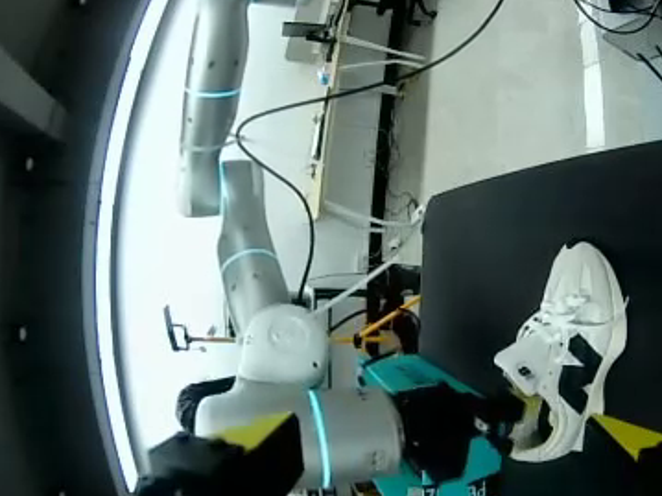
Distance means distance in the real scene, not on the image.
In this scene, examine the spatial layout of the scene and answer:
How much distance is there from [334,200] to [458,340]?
9.343ft

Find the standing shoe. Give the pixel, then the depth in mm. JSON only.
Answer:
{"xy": [570, 345], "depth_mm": 366}

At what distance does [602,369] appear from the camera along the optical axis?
1.171 ft

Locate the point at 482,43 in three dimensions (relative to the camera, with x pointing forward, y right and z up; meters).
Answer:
(2.085, 0.862, 1.328)

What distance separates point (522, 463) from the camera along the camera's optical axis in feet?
1.669

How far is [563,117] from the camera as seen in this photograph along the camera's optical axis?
139.0cm

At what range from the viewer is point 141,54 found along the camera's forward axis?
110.47 inches

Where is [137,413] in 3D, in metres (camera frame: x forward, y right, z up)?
(3.005, -1.869, -1.396)

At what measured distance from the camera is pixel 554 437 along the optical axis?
1.200 ft

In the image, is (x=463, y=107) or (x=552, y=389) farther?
(x=463, y=107)

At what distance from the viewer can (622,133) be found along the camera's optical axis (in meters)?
1.061

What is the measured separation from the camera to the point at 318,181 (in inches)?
117.36

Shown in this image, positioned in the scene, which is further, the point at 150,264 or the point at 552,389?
the point at 150,264

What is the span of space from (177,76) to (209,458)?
12.089 feet

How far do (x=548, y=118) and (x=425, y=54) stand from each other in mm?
1808

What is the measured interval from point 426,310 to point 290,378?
60.2 centimetres

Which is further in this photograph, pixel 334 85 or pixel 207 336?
pixel 334 85

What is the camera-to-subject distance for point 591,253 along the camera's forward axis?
14.62 inches
